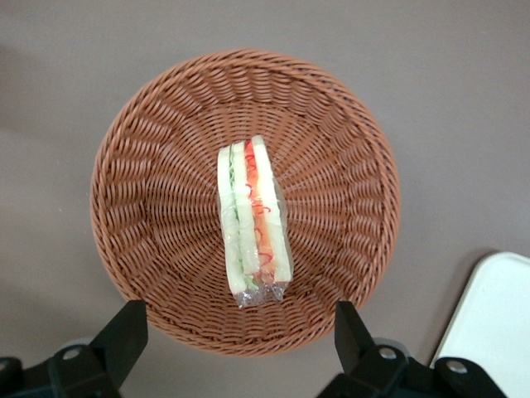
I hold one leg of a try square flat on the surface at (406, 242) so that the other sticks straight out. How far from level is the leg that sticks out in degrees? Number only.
90
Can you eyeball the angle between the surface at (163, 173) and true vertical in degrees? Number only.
85
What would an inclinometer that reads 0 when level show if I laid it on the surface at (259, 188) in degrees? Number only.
37
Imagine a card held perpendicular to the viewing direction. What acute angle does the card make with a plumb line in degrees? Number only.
84
